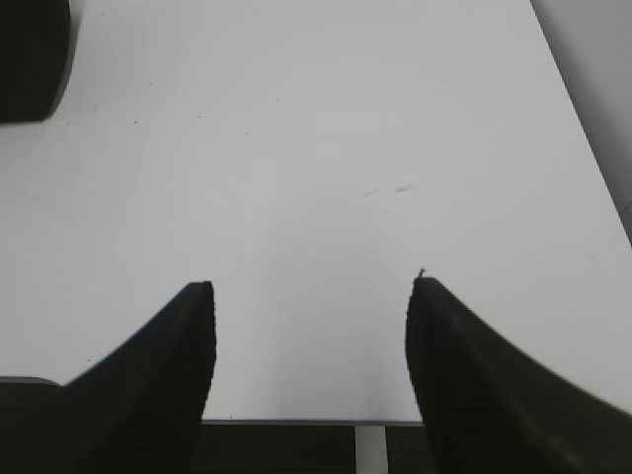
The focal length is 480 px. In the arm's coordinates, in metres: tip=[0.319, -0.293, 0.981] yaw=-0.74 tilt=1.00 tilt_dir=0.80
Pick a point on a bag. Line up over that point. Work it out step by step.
Bag: pixel (30, 58)
Spot straight below the gripper: (295, 447)
Offset right in the picture ≈ -0.214 m
Offset up in the picture ≈ 0.281 m
Picture right, in the arm's axes = (cos(yaw), sin(yaw)) = (cos(-0.74), sin(-0.74)) = (0.738, -0.674)
Picture up, in the arm's axes = (-sin(yaw), cos(yaw)) = (0.674, 0.738)
Move = offset right × picture right + offset up × picture up = -0.214 × (0.738, -0.674) + 0.281 × (0.674, 0.738) = (0.031, 0.352) m
Target = tip + move = (0.319, -0.293) + (0.031, 0.352) = (0.350, 0.059) m
Length of the move = √(0.031² + 0.352²) = 0.353 m
Already lined up (within 0.02 m)? 0.353 ≥ 0.02, so no
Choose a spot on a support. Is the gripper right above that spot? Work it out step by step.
Support: pixel (370, 449)
Spot straight below the gripper: (295, 447)
Offset right in the picture ≈ 0.048 m
Offset up in the picture ≈ 0.001 m
Picture right, in the arm's axes = (cos(yaw), sin(yaw)) = (cos(-0.74), sin(-0.74)) = (0.738, -0.674)
Picture up, in the arm's axes = (-sin(yaw), cos(yaw)) = (0.674, 0.738)
Move = offset right × picture right + offset up × picture up = 0.048 × (0.738, -0.674) + 0.001 × (0.674, 0.738) = (0.036, -0.032) m
Target = tip + move = (0.319, -0.293) + (0.036, -0.032) = (0.355, -0.325) m
Length of the move = √(0.036² + (-0.032)²) = 0.048 m
Lined up (within 0.02 m)? 0.048 ≥ 0.02, so no
